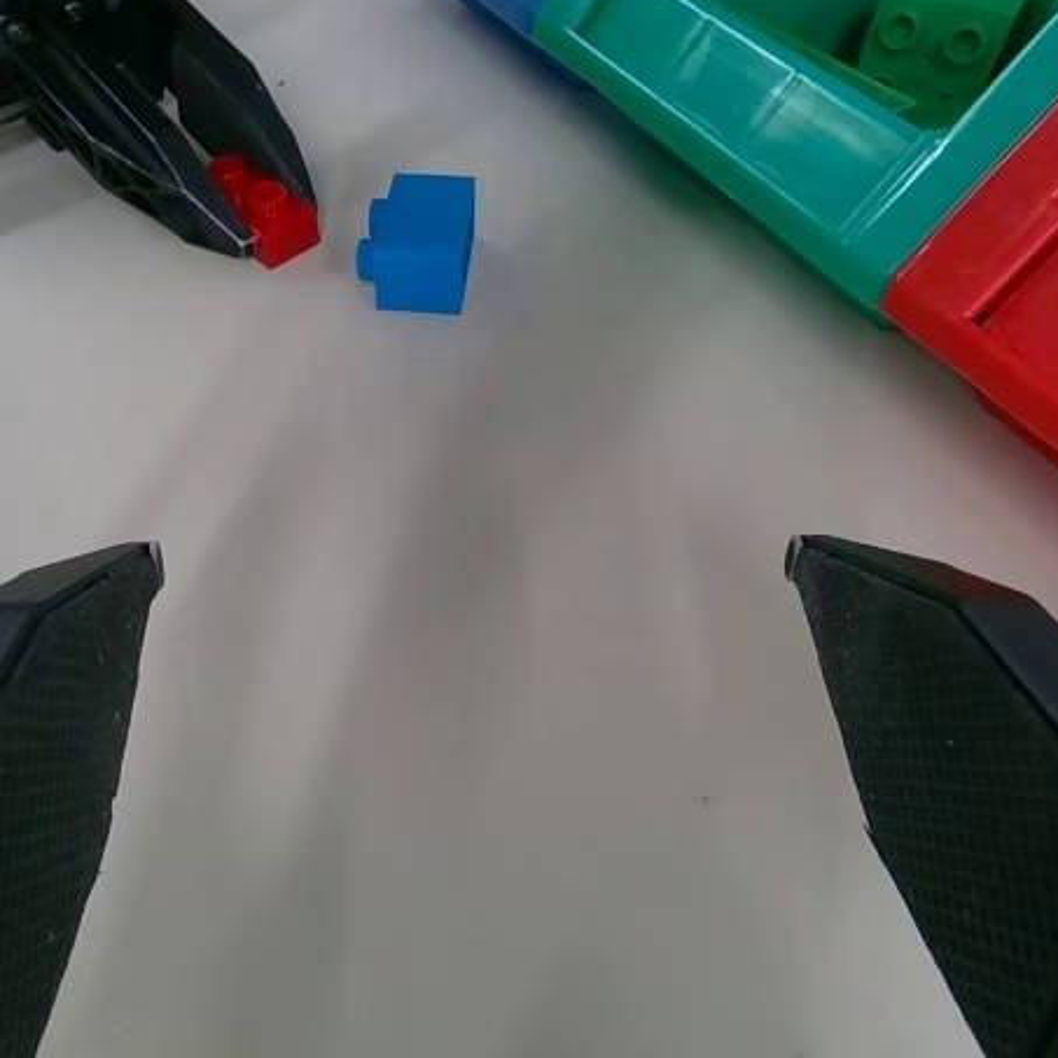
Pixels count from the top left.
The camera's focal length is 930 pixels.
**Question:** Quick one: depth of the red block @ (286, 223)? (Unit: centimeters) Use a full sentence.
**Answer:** The red block @ (286, 223) has a depth from the camera of 22.1 cm.

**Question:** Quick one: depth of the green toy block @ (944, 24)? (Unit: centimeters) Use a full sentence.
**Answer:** The green toy block @ (944, 24) has a depth from the camera of 23.3 cm.

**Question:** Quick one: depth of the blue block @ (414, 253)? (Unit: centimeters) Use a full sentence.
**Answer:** The blue block @ (414, 253) has a depth from the camera of 20.1 cm.

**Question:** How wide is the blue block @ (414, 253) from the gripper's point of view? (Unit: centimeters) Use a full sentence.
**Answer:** To grasp the blue block @ (414, 253), the gripper must open about 2.3 cm.

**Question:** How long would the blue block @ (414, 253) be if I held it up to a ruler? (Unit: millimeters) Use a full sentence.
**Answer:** At its longest, the blue block @ (414, 253) measures roughly 32 mm.

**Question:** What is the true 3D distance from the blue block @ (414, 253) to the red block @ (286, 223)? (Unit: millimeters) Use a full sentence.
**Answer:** The distance separating the blue block @ (414, 253) and the red block @ (286, 223) is roughly 39 mm.

